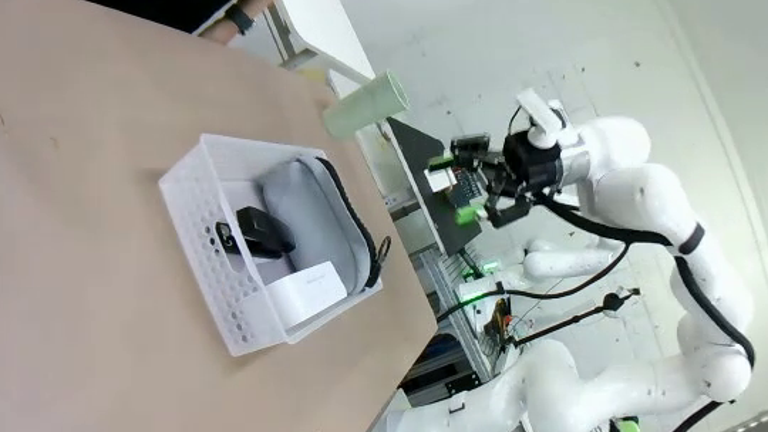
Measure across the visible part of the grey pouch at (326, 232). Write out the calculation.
Real span: about 19.3 cm
Edges: (276, 168), (368, 286)
Span in pixels = sqrt((368 - 276)^2 + (286 - 168)^2) = 150 px
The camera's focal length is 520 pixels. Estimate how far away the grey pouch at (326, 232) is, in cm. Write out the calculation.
Depth = focal length * real span / span in pixels = 520 * 19.3 / 150 = 66.9 cm
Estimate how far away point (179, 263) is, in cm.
45.6
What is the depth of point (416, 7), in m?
3.044
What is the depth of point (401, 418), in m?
1.014
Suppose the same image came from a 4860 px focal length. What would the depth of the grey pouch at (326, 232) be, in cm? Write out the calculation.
Depth = focal length * real span / span in pixels = 4860 * 19.3 / 150 = 625.3 cm
